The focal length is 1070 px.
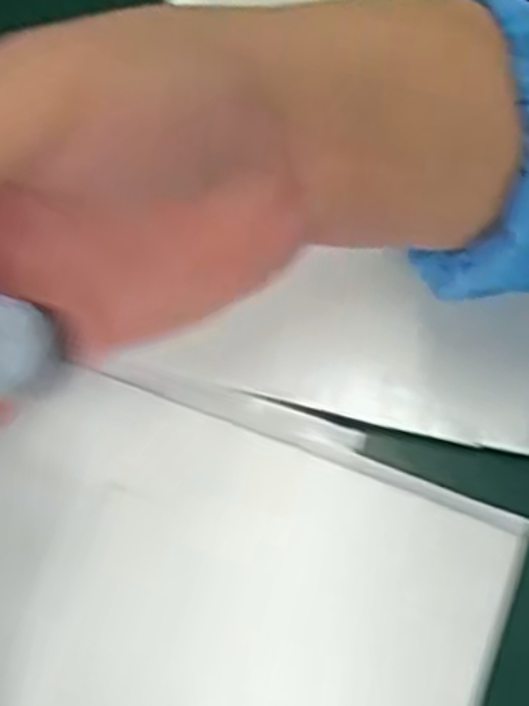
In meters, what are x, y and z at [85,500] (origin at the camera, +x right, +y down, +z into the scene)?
(-0.052, 0.043, 0.311)

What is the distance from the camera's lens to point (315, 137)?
0.828 feet

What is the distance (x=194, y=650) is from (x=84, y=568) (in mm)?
39

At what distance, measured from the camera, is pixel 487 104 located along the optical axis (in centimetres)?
25.9

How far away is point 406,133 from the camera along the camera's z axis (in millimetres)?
258

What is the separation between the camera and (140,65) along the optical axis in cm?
22.4

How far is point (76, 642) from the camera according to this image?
0.988 feet

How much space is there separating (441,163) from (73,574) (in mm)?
153

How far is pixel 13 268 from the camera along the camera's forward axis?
0.270m

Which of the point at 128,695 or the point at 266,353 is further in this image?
the point at 266,353

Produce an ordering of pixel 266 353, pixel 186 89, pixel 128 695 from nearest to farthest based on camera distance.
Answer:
pixel 186 89 → pixel 128 695 → pixel 266 353

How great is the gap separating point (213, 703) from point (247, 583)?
3.4 centimetres

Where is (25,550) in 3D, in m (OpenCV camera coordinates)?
(-0.067, 0.055, 0.302)

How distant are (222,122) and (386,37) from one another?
49mm

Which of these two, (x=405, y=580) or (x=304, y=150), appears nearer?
(x=304, y=150)

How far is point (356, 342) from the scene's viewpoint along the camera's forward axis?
1.089ft

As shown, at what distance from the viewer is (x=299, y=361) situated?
0.333 meters

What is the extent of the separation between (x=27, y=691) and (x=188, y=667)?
0.045 m

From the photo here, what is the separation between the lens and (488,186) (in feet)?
0.884

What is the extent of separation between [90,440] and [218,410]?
0.128 feet

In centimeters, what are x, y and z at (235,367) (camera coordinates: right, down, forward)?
(-0.9, 0.4, 32.9)

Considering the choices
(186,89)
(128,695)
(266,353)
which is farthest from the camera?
(266,353)

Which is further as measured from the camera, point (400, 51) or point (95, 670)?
point (95, 670)
